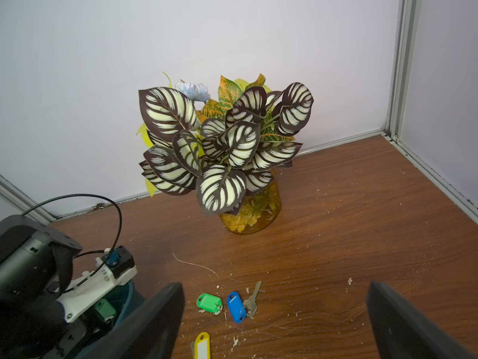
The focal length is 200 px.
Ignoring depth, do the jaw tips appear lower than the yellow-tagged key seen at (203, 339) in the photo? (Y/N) N
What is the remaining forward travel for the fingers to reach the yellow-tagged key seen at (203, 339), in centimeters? 11cm
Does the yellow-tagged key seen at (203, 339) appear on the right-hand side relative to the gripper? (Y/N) N
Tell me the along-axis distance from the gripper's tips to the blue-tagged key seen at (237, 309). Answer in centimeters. 14cm
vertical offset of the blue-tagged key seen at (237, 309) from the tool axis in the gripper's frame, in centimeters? 23cm down
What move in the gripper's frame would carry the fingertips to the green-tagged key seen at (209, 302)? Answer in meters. 0.10m to the left / 0.24m down / 0.15m forward
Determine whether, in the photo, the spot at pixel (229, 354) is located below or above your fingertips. below
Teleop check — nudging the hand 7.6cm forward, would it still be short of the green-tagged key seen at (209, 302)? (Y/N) Y
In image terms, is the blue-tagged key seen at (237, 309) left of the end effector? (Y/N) Y
